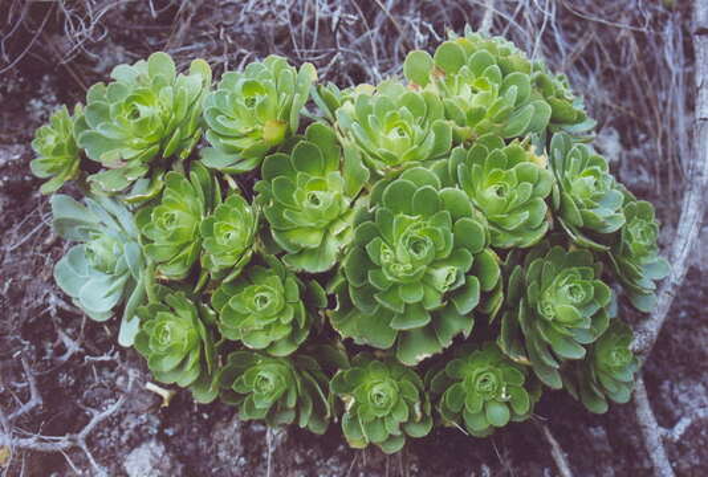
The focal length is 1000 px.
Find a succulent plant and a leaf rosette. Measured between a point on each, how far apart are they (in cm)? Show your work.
Succulent plant: pixel (354, 236), depth ≈ 81.0 cm
Leaf rosette: pixel (415, 268), depth ≈ 80.6 cm
Offset across the image ≈ 5.6 cm
Depth offset = 81.0 - 80.6 = 0.4 cm
Total distance = √(offset across the image² + depth offset²) = √(5.6² + 0.4²) = 5.6 cm
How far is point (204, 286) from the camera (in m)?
0.88
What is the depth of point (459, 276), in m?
0.80
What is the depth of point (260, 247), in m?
0.85
